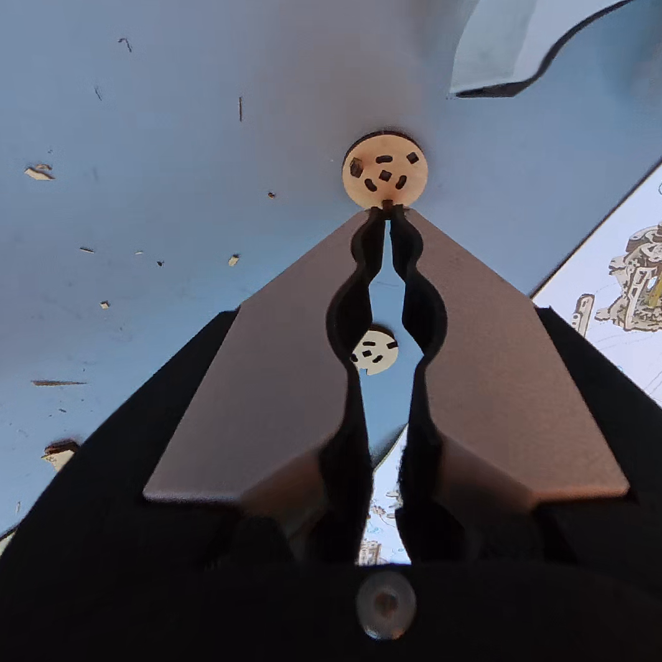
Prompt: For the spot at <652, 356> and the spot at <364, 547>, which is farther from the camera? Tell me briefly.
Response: The spot at <364, 547>.

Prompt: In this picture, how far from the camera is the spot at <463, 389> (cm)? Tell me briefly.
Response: Approximately 7.9 cm.

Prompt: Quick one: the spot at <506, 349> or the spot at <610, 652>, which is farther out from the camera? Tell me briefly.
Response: The farther one is the spot at <506, 349>.

